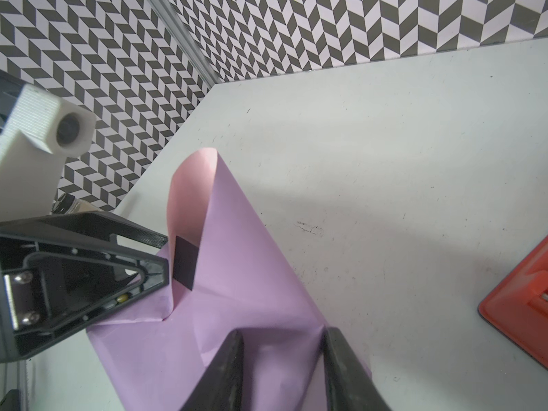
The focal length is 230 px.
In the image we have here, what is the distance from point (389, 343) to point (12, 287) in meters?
0.238

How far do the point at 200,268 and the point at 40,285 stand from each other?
0.096 metres

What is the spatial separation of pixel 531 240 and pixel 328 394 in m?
0.202

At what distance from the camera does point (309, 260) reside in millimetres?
248

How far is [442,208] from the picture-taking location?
0.703 ft

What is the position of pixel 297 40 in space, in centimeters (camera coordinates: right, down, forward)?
(4.7, -30.3, 46.3)

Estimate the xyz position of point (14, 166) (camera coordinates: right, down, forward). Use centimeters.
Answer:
(-14.3, -2.0, 12.8)

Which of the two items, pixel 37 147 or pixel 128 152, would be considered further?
pixel 128 152

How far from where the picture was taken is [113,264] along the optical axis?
12.9 cm

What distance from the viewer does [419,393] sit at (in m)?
0.154

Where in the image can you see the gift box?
[184,263]

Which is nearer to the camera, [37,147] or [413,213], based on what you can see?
[37,147]

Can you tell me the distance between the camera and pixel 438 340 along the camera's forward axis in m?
0.165

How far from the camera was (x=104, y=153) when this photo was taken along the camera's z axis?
57.6cm

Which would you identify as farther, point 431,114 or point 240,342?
point 431,114

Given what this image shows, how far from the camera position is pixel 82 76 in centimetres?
51.9

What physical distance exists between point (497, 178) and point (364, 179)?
114mm

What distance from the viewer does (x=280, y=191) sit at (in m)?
0.329
